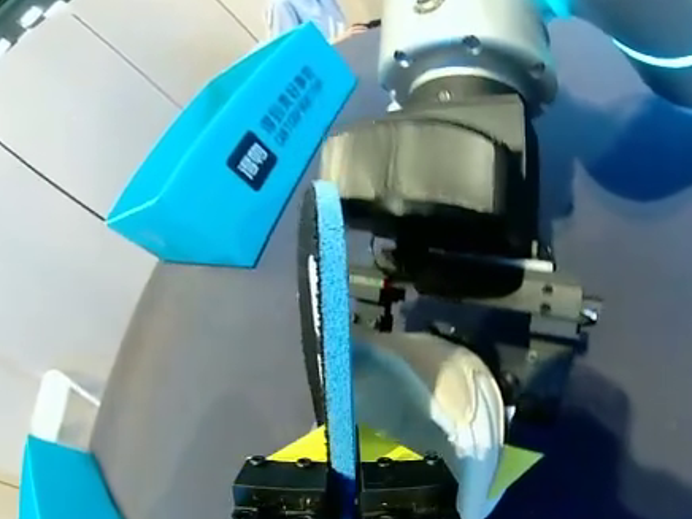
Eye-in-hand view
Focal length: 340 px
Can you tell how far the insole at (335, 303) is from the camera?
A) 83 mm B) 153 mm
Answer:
A
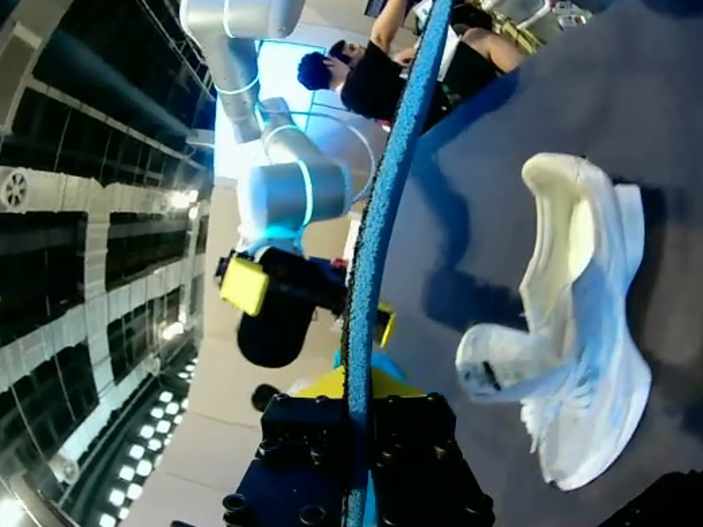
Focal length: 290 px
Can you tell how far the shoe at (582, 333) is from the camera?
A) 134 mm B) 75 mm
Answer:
A
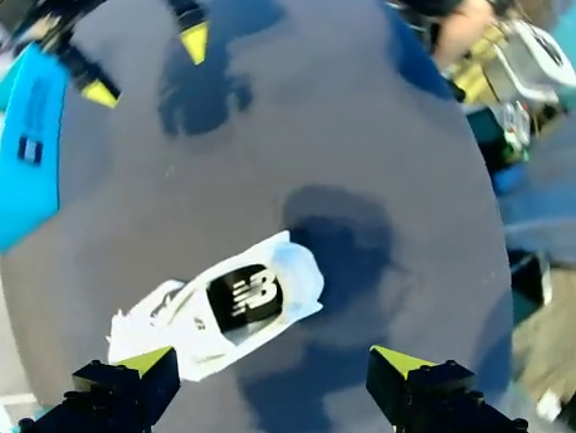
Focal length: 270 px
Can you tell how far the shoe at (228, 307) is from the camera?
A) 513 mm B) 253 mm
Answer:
B
